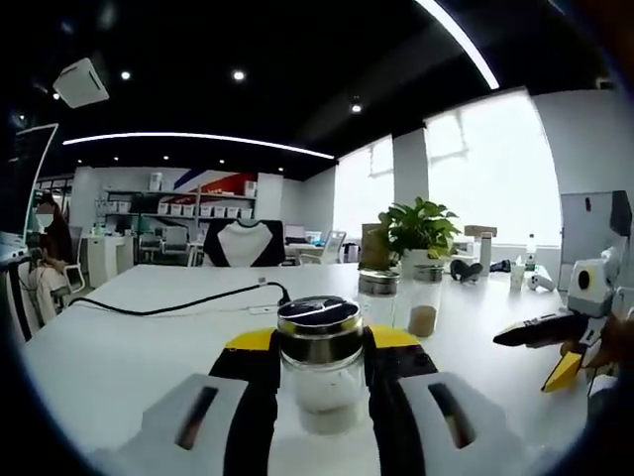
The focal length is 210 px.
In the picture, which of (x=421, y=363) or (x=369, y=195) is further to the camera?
(x=369, y=195)

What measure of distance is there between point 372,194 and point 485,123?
224.1 centimetres

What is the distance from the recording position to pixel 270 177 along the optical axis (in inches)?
205.85

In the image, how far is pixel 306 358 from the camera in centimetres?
8.9

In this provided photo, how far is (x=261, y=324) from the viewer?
1.157 ft

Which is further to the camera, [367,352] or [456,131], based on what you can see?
[456,131]

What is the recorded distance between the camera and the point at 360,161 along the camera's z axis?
12.586 feet

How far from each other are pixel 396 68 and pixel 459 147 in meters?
1.260

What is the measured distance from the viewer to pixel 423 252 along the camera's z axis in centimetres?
82.4

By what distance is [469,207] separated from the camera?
200.0 centimetres

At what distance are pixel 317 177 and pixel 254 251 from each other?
14.442 ft

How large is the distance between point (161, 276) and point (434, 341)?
2.721ft

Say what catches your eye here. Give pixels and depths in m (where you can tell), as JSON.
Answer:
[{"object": "tabletop", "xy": [119, 347]}, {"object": "seasoning bottle", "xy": [319, 362], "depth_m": 0.088}]

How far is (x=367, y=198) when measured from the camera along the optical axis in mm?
3637

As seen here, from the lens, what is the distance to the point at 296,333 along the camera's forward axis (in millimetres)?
92

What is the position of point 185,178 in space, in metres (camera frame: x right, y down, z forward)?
(-3.504, -1.489, 4.295)

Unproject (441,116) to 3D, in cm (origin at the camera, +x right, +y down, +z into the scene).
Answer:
(164.3, -168.0, 221.8)

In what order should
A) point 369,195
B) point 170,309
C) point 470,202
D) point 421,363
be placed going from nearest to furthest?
1. point 421,363
2. point 170,309
3. point 470,202
4. point 369,195
